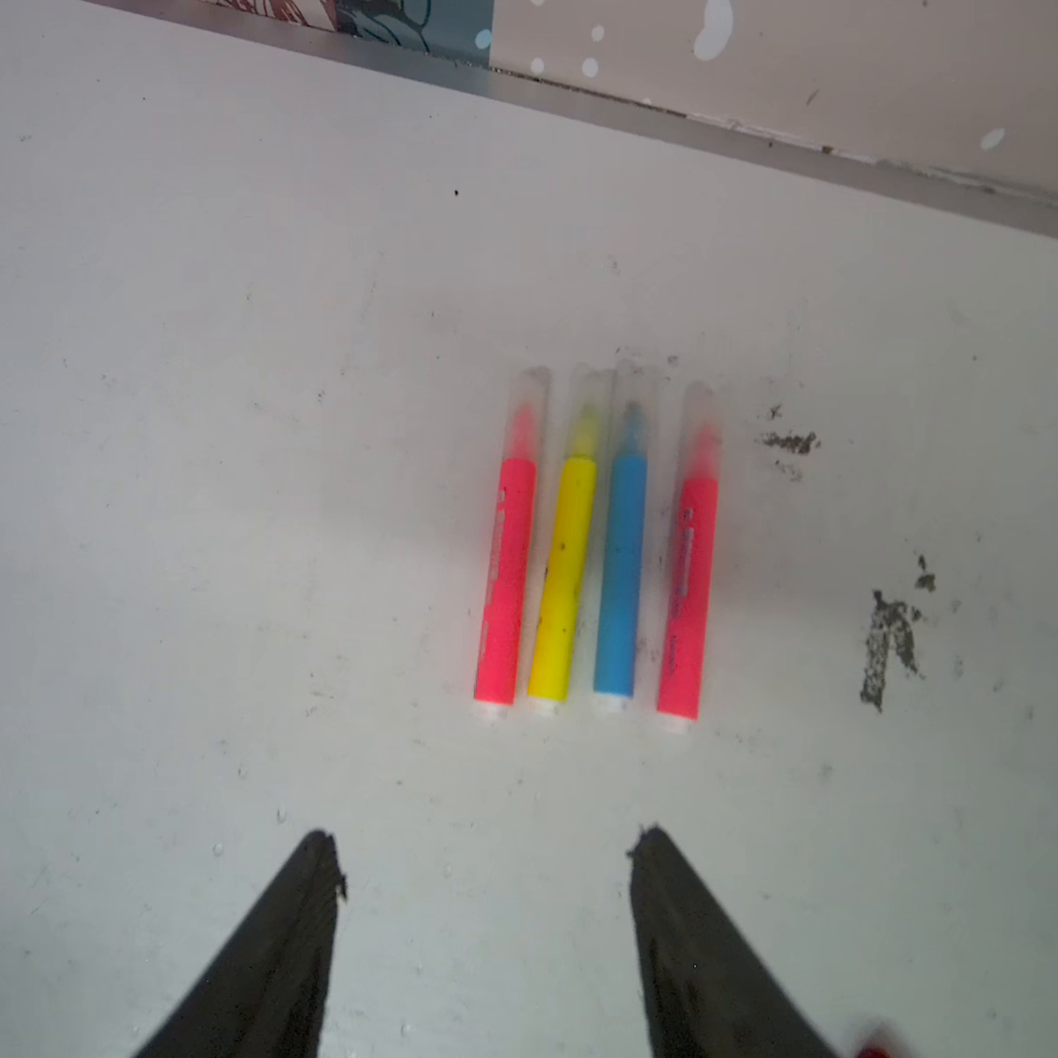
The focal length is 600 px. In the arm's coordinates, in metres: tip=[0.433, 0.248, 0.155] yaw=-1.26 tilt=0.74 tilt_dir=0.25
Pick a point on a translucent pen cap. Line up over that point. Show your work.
Translucent pen cap: pixel (699, 413)
Going straight down, the gripper lands at: (460, 762)
Gap right in the picture ≈ 0.108 m
Gap up in the picture ≈ 0.139 m
Picture right, in the arm's axes = (cos(yaw), sin(yaw)) = (cos(-1.26), sin(-1.26)) = (0.306, -0.952)
Picture up, in the arm's axes = (-sin(yaw), cos(yaw)) = (0.952, 0.306)
Move = gap right · picture right + gap up · picture up = 0.108 · (0.306, -0.952) + 0.139 · (0.952, 0.306) = (0.165, -0.060) m
New position = tip + move = (0.433, 0.248) + (0.165, -0.060) = (0.598, 0.188) m
Length of the move = √(0.165² + (-0.060)²) = 0.176 m
Lined up before moving (within 0.02 m)? 0.176 ≥ 0.02, so no
